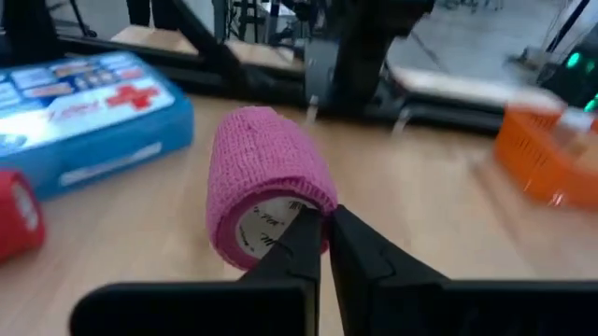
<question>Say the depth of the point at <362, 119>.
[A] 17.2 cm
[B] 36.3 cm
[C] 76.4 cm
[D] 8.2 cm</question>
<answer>B</answer>
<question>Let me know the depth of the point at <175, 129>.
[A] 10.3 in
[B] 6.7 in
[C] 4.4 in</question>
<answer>A</answer>
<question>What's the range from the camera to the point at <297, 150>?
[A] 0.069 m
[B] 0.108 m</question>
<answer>B</answer>
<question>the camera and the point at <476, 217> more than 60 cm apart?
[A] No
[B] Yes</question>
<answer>A</answer>
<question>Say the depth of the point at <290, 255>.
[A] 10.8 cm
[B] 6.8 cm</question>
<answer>B</answer>
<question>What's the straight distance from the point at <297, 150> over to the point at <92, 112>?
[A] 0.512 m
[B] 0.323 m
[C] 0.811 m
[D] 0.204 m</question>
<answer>D</answer>
